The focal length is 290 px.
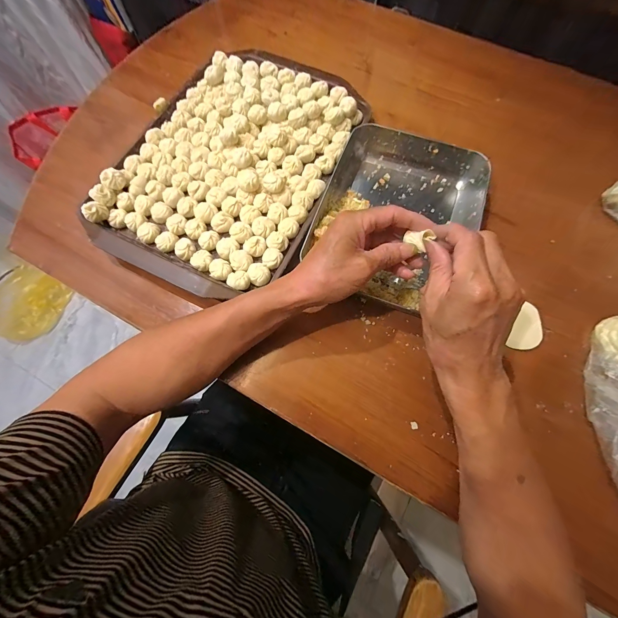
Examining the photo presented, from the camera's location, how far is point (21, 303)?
1152 millimetres

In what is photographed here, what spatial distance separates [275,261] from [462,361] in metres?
0.237

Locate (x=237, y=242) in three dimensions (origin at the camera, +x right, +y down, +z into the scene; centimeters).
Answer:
(-9.5, -8.8, 38.2)

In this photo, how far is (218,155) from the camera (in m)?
0.426

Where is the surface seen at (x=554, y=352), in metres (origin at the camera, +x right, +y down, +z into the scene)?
(0.297, 0.053, 0.358)

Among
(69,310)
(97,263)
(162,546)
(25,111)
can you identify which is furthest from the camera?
(69,310)

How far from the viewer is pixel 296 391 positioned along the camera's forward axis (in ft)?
1.134

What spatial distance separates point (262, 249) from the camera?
14.82 inches

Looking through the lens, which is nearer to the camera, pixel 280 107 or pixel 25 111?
pixel 280 107

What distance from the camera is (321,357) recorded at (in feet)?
1.169

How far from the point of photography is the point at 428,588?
16.46 inches

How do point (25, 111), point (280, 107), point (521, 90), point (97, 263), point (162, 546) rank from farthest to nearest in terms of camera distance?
point (25, 111) → point (521, 90) → point (280, 107) → point (97, 263) → point (162, 546)

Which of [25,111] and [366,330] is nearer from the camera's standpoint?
[366,330]

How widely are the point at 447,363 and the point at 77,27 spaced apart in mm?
1685

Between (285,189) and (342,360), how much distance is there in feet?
0.805

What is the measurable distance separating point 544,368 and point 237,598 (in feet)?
1.301

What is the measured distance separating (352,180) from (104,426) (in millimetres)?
437

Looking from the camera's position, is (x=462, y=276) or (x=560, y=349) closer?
(x=462, y=276)

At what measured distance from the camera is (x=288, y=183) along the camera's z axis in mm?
411

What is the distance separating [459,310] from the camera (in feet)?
0.763

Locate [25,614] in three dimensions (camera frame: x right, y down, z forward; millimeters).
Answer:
(-167, 179, 166)

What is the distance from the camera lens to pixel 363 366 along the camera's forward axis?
353mm

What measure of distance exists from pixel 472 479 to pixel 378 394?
0.377ft
